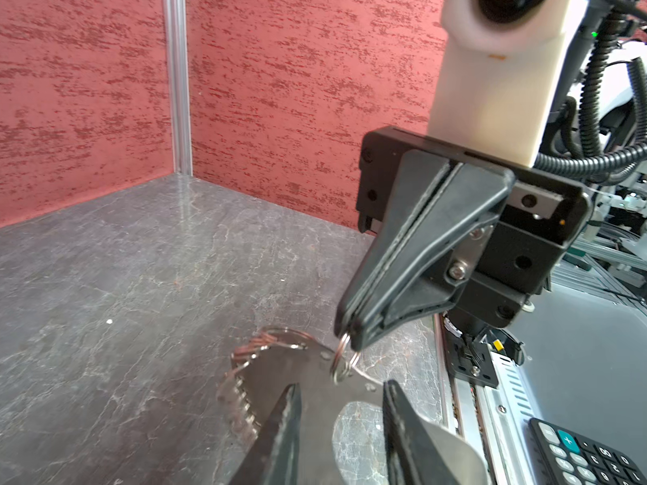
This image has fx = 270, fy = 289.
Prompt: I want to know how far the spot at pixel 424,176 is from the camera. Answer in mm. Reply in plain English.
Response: The photo places the spot at pixel 424,176 at a depth of 104 mm.

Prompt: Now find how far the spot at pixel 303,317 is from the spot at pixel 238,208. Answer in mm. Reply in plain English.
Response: As the crow flies, the spot at pixel 238,208 to the spot at pixel 303,317 is 359 mm.

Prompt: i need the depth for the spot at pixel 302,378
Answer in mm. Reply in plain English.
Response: The z-distance from the camera to the spot at pixel 302,378 is 105 mm.

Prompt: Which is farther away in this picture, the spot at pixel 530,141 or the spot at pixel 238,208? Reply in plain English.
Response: Of the two, the spot at pixel 530,141 and the spot at pixel 238,208, the farther is the spot at pixel 238,208.

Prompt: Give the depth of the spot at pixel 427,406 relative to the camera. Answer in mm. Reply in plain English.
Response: The photo places the spot at pixel 427,406 at a depth of 331 mm.

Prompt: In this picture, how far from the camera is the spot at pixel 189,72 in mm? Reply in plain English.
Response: Seen from the camera, the spot at pixel 189,72 lies at a depth of 734 mm.

